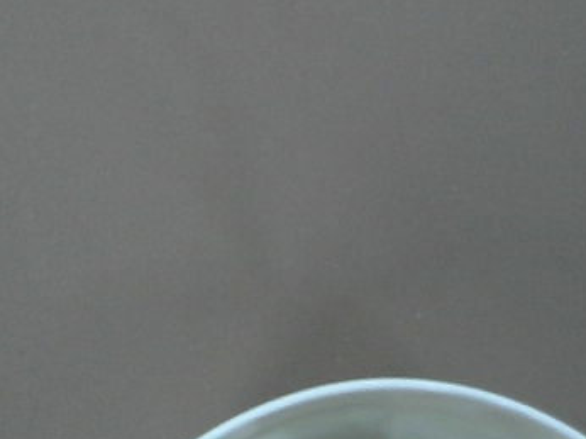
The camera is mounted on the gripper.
How far is the spot at pixel (168, 38) located from the spot at pixel (215, 388)? I need it in meters. Format: JSON -> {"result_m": 0.083}
Between the spot at pixel (197, 302) and the spot at pixel (112, 250), what's the distance? I need it in meters. Format: JSON -> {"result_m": 0.023}
What depth would a depth sensor at the camera report for the spot at pixel (419, 24)? I need it in meters. Format: JSON -> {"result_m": 0.188}
Please tell me the depth of the spot at pixel (215, 388) as seen from the camera. I need it in meters. Format: JSON -> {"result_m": 0.182}
What's the camera's distance to the spot at pixel (168, 38)? I need it in meters. Format: JSON -> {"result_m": 0.187}
